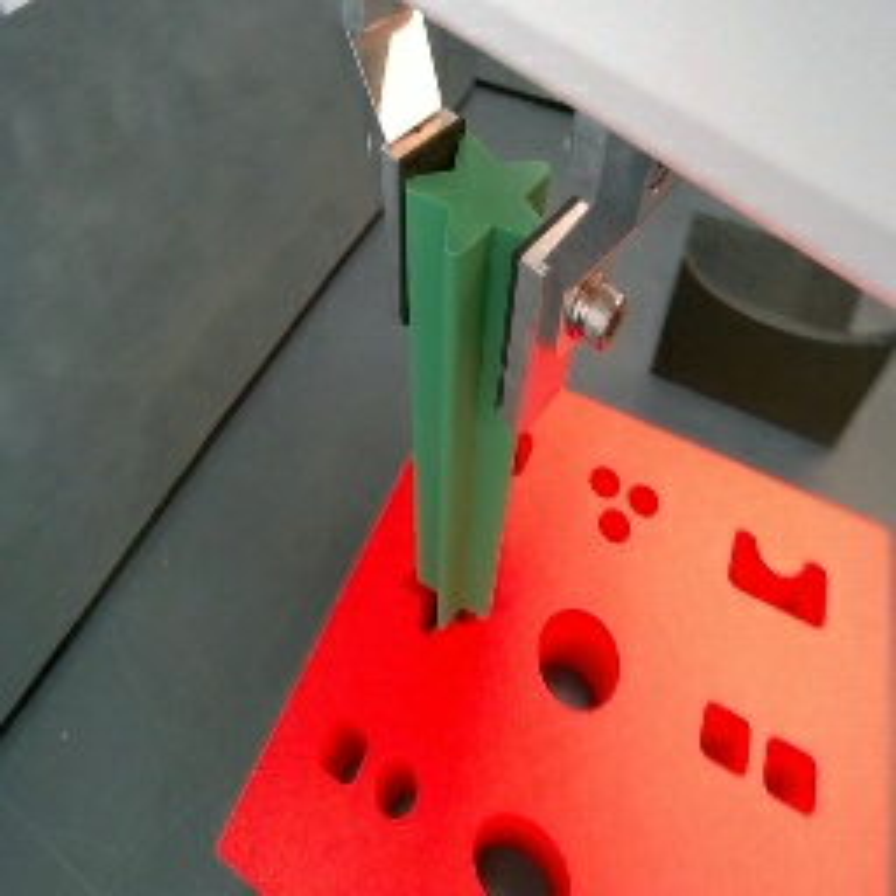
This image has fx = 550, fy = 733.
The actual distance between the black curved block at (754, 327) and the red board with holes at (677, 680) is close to one hundred eighty millimetres.
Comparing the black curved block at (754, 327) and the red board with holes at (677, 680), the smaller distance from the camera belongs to the red board with holes.
